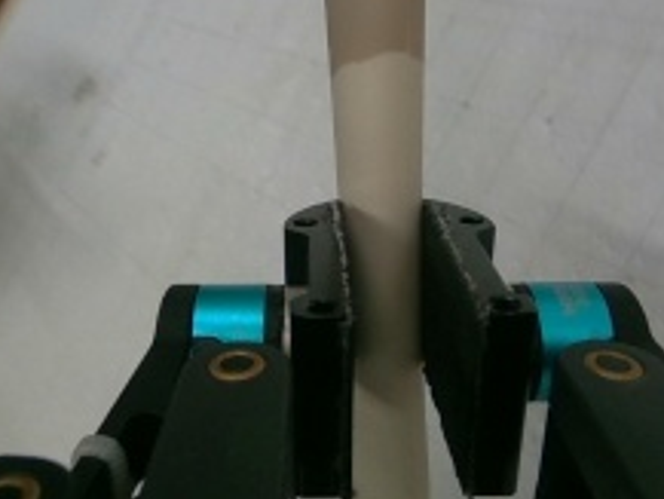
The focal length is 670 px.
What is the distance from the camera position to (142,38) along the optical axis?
12.27 inches

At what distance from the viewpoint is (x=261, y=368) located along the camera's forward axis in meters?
0.066

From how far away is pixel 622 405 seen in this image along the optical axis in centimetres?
6.1

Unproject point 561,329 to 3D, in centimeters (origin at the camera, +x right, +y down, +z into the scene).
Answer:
(2.6, 0.9, 7.6)

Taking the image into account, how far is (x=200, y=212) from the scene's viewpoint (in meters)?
0.238

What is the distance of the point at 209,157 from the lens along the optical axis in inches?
9.62

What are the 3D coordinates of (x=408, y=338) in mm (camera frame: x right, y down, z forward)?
(11, 12, 94)

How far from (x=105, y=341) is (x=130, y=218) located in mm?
50

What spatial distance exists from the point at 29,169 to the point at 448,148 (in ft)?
0.853

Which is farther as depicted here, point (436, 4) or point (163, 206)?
point (163, 206)

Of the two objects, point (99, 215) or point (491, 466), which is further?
point (99, 215)

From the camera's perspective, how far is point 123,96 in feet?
1.001

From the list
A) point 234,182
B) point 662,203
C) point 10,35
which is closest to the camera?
point 662,203

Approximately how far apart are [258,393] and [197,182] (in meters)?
0.191

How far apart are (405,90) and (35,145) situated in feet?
1.044

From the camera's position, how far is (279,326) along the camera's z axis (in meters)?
0.083

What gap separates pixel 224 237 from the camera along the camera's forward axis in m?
0.224
